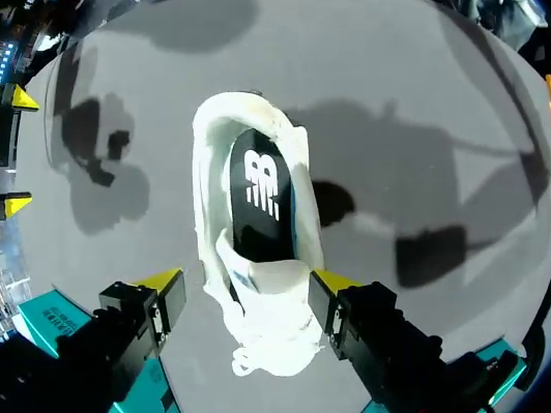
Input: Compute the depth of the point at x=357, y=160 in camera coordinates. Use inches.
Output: about 8.4 in
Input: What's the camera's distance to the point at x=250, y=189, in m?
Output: about 0.190 m
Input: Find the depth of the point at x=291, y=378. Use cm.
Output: about 26.0 cm
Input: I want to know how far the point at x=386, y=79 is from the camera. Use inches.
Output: about 7.6 in
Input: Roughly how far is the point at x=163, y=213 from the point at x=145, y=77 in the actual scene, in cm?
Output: about 19.2 cm
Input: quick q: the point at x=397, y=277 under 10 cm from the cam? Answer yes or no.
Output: no
